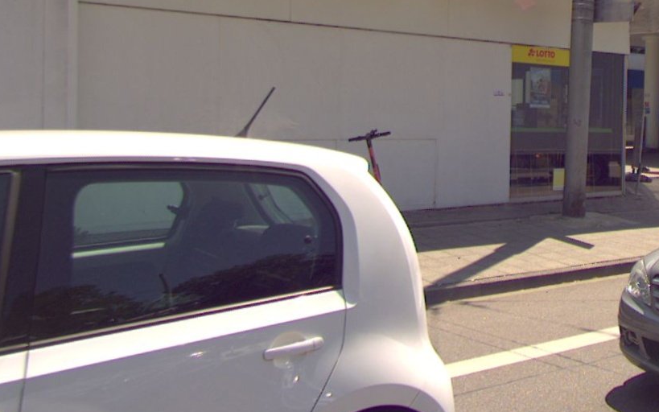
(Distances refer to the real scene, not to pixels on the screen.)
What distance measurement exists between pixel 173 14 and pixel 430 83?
362 centimetres

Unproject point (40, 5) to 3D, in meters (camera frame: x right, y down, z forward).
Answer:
(-2.84, -1.96, 8.59)

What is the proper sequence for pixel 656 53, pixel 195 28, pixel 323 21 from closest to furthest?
pixel 195 28 < pixel 323 21 < pixel 656 53

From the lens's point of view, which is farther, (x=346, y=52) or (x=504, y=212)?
(x=504, y=212)

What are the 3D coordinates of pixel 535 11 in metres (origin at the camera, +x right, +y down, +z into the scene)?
(3.16, -2.89, 11.88)

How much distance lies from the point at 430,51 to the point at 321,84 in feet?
5.81

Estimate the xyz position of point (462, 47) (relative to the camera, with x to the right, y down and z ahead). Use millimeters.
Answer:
(1914, -2203, 11394)

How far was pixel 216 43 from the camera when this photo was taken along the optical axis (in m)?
9.69

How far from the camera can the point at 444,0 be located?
1111 centimetres

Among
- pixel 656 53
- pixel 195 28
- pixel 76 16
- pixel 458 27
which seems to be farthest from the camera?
pixel 656 53

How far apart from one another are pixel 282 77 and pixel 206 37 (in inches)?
41.2

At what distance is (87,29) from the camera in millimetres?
9024

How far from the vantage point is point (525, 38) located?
11880 mm

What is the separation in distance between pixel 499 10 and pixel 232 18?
4.12 m

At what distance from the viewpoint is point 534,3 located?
39.2ft

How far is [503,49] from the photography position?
11.8m

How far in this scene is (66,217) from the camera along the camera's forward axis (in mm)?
2823

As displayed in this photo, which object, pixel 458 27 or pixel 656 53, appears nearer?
pixel 458 27

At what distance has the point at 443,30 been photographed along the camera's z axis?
439 inches

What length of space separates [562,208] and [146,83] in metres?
6.07

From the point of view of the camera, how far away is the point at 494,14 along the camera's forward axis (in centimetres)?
1156

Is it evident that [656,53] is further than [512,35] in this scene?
Yes

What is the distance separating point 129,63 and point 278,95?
177cm
